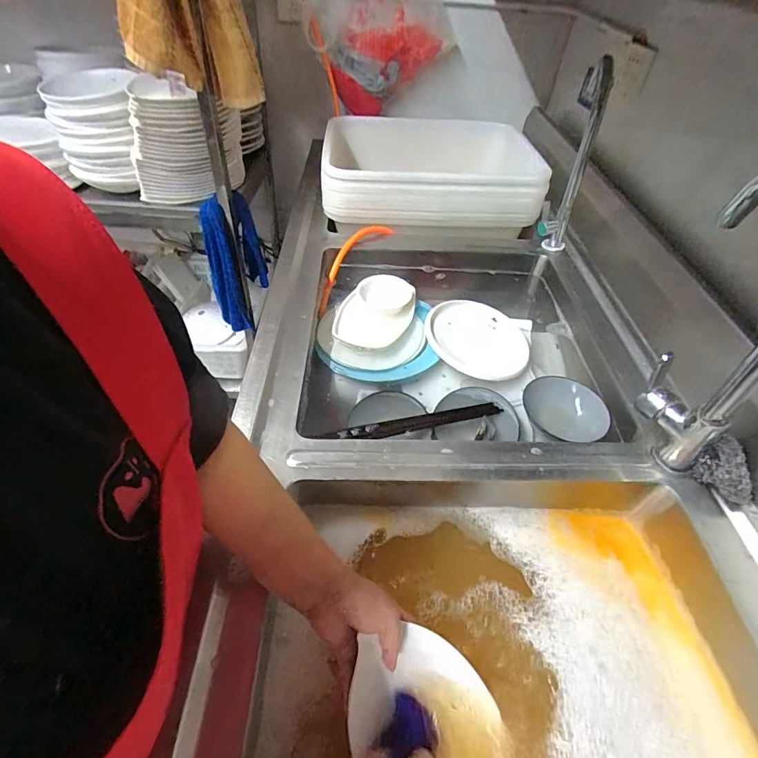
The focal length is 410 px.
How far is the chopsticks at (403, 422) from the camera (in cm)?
64.2
